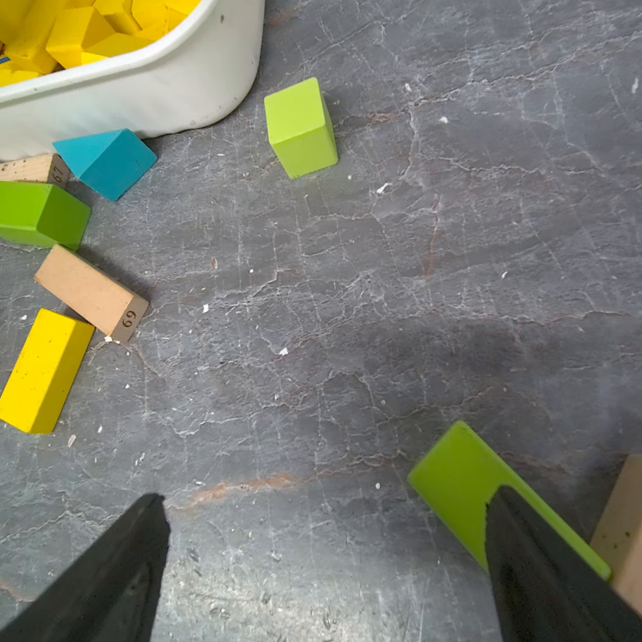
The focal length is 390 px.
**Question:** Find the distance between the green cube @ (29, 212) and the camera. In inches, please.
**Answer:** About 9.2 in

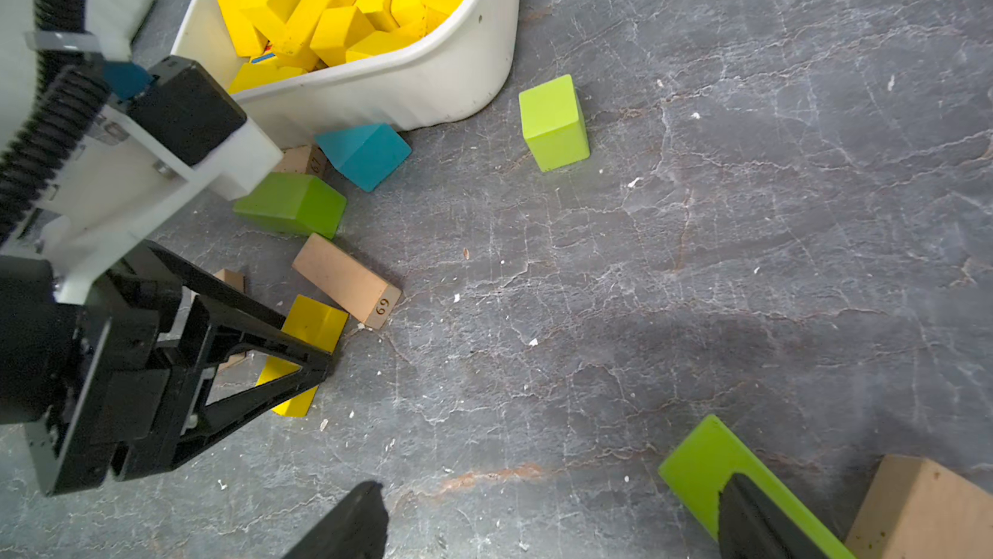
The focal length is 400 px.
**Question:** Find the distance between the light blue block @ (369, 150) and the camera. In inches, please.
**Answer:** About 9.9 in

